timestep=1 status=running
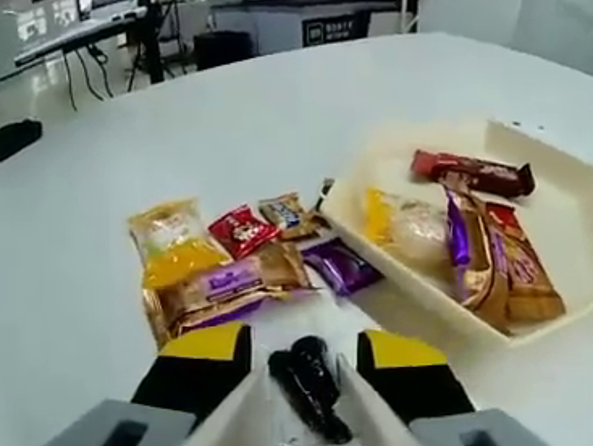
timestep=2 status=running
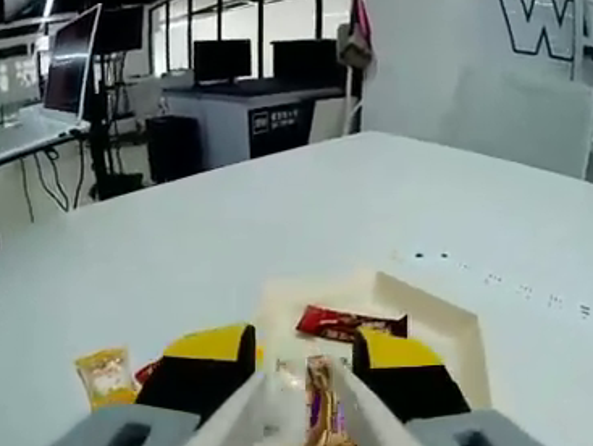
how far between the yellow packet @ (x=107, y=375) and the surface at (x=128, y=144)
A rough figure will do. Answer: approximately 4262 mm
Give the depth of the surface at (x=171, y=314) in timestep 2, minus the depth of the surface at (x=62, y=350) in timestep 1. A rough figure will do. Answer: 179 mm
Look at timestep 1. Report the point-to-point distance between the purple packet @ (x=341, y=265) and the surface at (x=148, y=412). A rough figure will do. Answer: approximately 132 mm
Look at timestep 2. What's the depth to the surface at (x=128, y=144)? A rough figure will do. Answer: approximately 3845 mm
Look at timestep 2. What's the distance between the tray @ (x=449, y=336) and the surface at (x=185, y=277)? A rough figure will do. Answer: approximately 289 mm
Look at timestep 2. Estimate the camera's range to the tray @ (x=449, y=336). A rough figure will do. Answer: approximately 275 mm
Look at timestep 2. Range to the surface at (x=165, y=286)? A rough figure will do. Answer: approximately 361 mm
